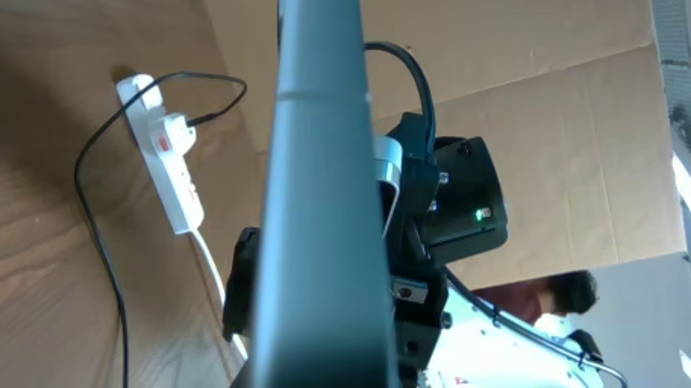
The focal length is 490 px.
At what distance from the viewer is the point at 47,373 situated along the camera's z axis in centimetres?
37.9

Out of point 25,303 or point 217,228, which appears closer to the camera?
point 25,303

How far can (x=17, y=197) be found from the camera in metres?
0.388

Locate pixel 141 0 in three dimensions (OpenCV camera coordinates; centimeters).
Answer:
(-29.8, -28.2, 68.7)

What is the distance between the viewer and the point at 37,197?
0.408 metres

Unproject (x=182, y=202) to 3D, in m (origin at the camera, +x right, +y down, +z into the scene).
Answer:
(-0.208, 0.010, 0.616)

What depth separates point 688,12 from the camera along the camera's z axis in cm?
300.2

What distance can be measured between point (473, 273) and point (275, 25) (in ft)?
2.146

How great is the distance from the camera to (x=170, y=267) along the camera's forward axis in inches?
23.51

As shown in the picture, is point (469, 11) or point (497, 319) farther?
point (469, 11)

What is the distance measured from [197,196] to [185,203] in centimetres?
9.9

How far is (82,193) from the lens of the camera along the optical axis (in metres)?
0.468

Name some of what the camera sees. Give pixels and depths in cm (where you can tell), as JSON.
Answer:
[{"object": "socket", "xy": [165, 161], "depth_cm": 59.6}, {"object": "phone", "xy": [317, 188]}]

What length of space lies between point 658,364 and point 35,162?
4.597 metres

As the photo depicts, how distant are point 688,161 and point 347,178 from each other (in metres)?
3.855

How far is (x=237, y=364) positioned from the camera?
71.6cm

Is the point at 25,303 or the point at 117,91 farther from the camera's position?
the point at 117,91

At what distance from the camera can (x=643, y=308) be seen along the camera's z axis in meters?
3.816
